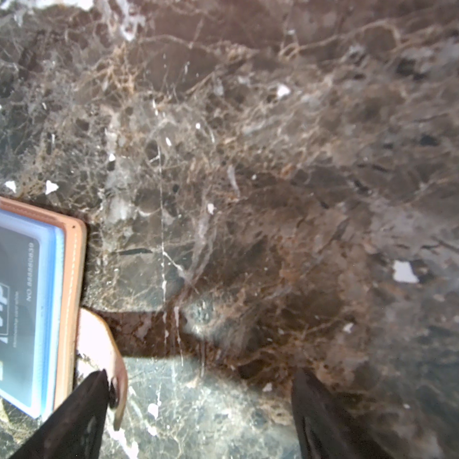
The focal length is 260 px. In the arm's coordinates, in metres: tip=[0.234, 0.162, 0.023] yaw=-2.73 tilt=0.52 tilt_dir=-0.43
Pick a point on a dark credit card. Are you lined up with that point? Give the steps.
Dark credit card: at (3, 279)
Where the gripper would land: (210, 362)
Error right in the image: about -0.104 m
Error up in the image: about 0.026 m
Image right, in the arm's axes = (cos(yaw), sin(yaw)) = (cos(-2.73), sin(-2.73)) = (-0.916, -0.400)
Image up, in the arm's axes = (-sin(yaw), cos(yaw)) = (0.400, -0.916)
Move = error right * image right + error up * image up = -0.104 * (-0.916, -0.400) + 0.026 * (0.400, -0.916) = (0.106, 0.018) m
Goal = tip + move = (0.234, 0.162) + (0.106, 0.018) = (0.340, 0.180) m
Distance to move = sqrt(0.106^2 + 0.018^2) = 0.108 m
Lined up (within 0.02 m)? 0.108 >= 0.02, so no
